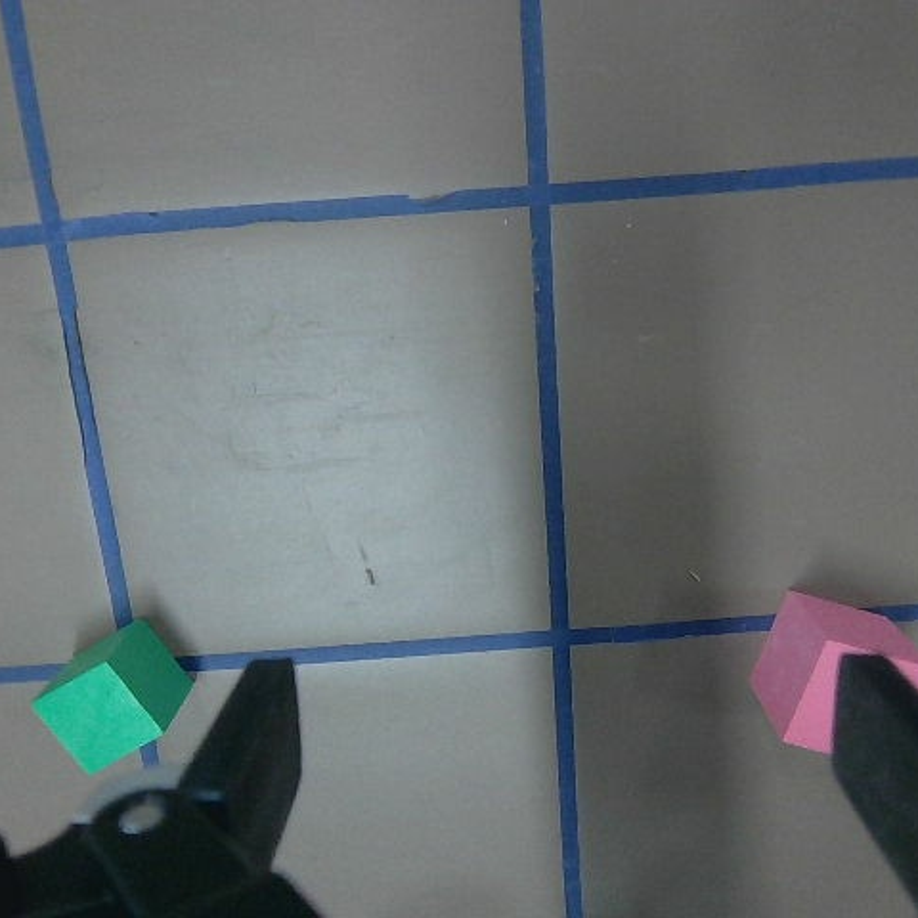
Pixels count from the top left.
With respect to the fingers, the green cube at [113, 695] is located on the left.
The axial distance from the jaws to the green cube at [113, 695] is 26 centimeters.
In the camera picture, the jaws need to travel toward the green cube at [113, 695] by going down.
